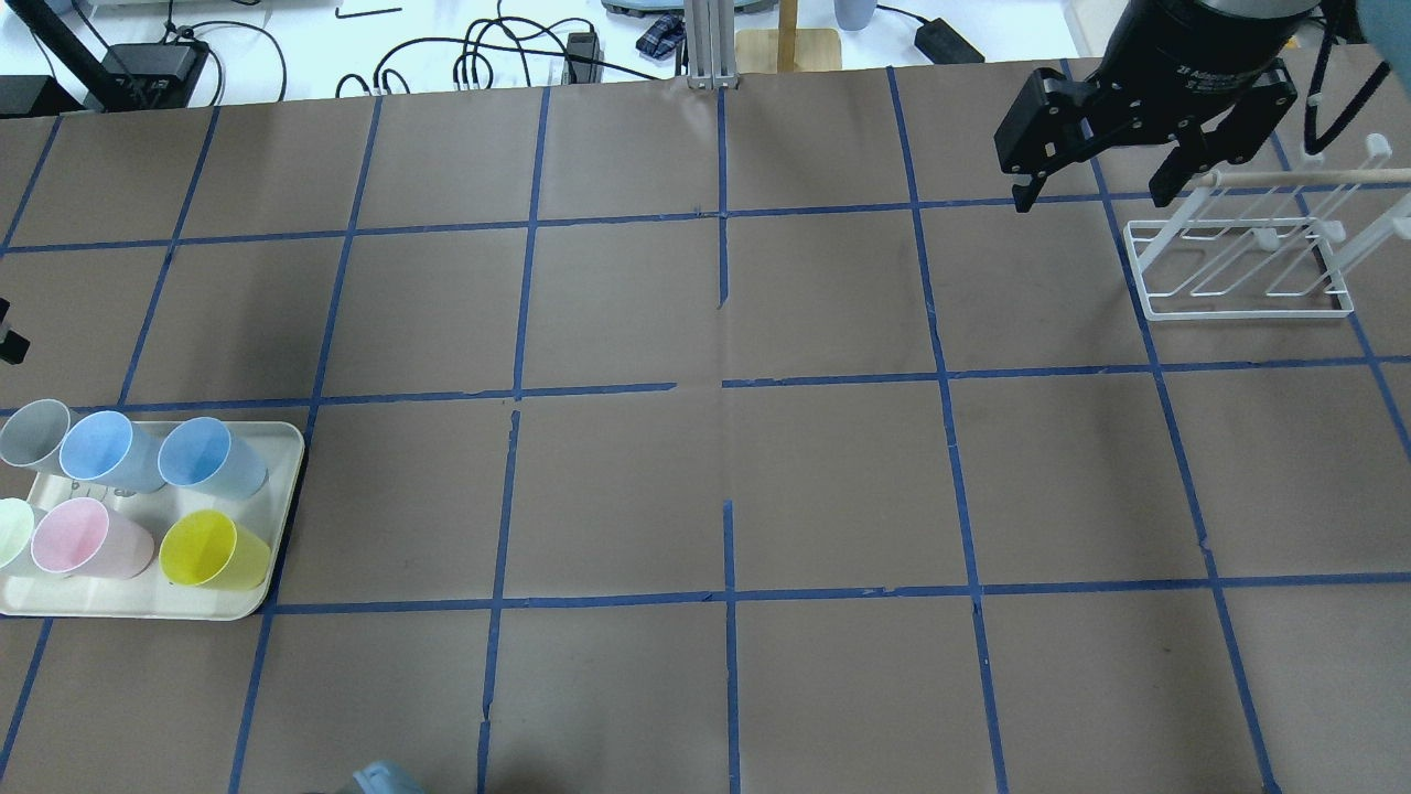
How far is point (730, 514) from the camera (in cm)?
82.1
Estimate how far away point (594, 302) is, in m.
0.94
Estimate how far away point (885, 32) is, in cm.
120.7
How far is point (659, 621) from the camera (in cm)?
77.7
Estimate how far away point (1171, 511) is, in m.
0.80
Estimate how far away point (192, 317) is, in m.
0.96
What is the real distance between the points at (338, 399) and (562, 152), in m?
0.43
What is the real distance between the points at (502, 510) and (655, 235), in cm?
39.1
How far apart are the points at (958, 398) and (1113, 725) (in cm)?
35.0
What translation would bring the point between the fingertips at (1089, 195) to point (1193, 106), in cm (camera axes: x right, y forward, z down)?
-0.9, -12.5, -1.3
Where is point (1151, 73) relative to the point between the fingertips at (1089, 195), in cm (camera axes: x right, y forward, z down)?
-3.3, -12.9, -2.8
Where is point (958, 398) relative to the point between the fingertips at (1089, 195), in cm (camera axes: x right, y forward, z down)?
2.4, 34.6, 13.7
